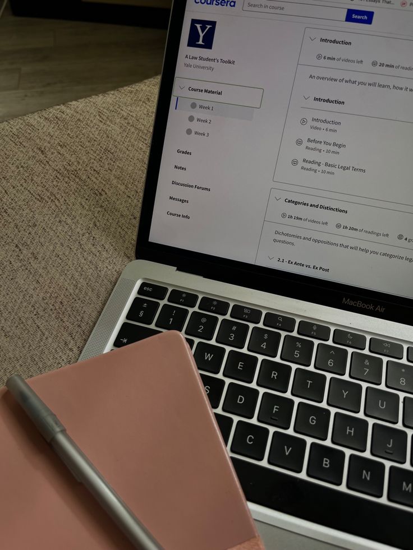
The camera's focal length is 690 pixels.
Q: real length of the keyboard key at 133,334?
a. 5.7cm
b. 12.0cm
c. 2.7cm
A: c
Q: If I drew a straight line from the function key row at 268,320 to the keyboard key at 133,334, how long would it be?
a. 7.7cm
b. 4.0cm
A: a
